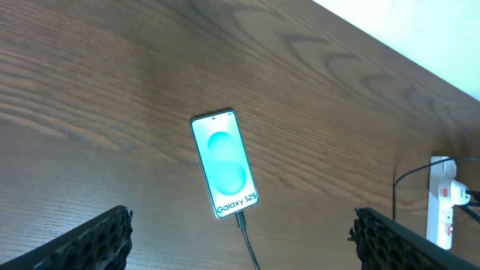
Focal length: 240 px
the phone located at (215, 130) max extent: 14.8 centimeters
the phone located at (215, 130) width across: 6.8 centimeters
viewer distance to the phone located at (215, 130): 35.3 centimeters
